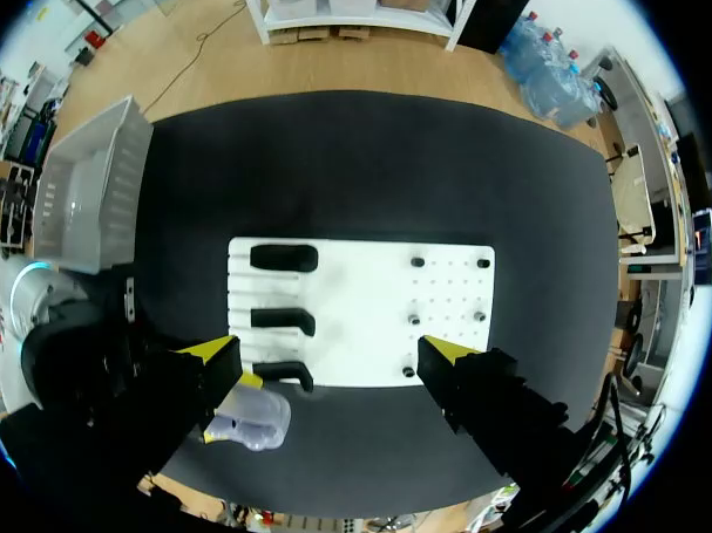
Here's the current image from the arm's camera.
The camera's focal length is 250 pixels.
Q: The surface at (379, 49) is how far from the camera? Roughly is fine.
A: Around 100 cm
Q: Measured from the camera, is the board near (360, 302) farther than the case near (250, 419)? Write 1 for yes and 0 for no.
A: 1
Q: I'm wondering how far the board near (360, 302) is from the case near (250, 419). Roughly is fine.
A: Around 17 cm
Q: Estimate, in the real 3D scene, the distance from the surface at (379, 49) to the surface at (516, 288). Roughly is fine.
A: Around 145 cm
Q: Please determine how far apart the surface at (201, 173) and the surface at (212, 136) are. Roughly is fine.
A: Around 5 cm
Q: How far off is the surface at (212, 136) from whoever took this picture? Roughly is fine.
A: Around 24 cm
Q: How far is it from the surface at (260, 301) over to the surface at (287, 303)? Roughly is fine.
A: Around 3 cm
